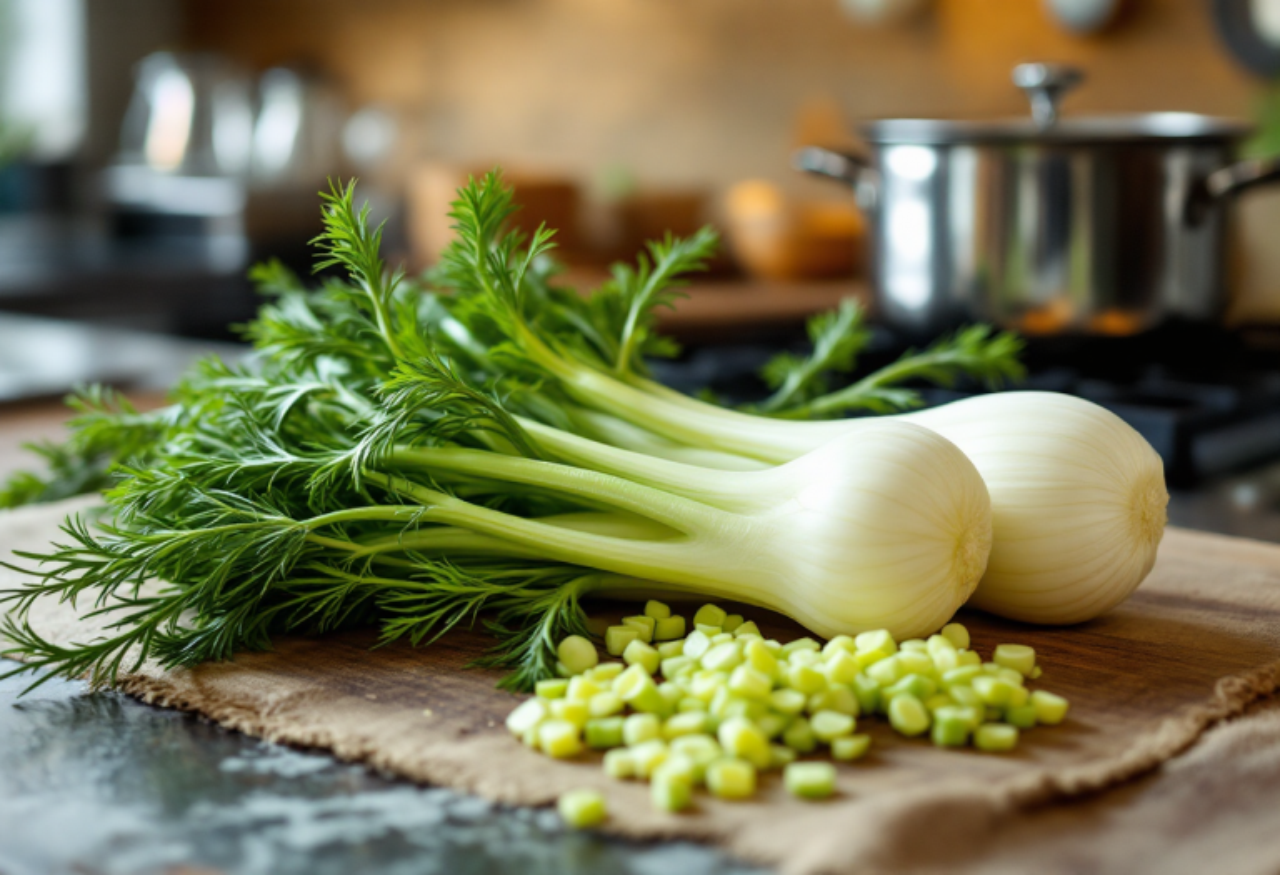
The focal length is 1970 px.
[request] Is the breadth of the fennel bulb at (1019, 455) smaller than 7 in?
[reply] Yes
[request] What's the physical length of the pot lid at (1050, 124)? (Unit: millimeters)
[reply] 212 mm or so.
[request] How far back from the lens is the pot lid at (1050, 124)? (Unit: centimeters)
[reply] Around 109 cm.
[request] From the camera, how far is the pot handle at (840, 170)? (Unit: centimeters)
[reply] 123 cm or so.
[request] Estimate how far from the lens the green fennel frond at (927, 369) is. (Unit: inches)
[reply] Approximately 34 in.
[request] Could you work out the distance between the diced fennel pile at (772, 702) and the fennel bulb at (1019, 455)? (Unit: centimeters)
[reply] Around 15 cm, point to point.
